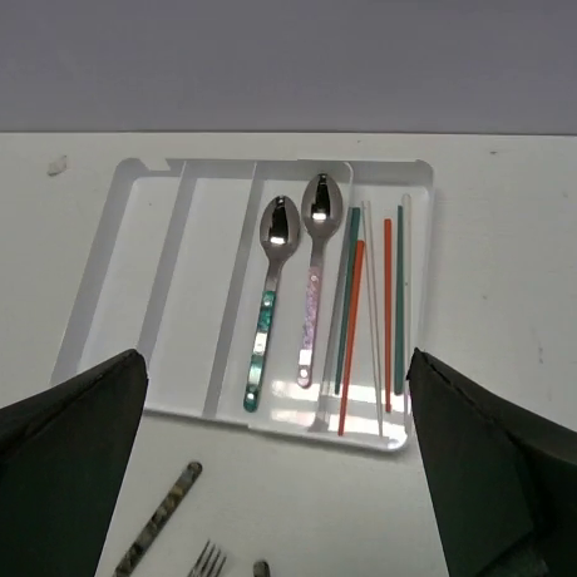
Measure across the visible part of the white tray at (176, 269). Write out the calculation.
True size ≈ 26.8 cm
Opposite edges: (228, 423), (265, 160)
Size in pixels = √((265 − 228)² + (423 − 160)²) = 266 px
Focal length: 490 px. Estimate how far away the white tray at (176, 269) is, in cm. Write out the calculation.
Distance from the camera = focal length × true size / size in pixels = 490 × 26.8 / 266 = 49.4 cm
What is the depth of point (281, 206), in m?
0.489
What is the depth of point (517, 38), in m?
0.396
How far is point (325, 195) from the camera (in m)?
0.483
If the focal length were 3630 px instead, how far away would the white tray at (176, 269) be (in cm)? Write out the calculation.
Distance from the camera = focal length × true size / size in pixels = 3630 × 26.8 / 266 = 365.7 cm
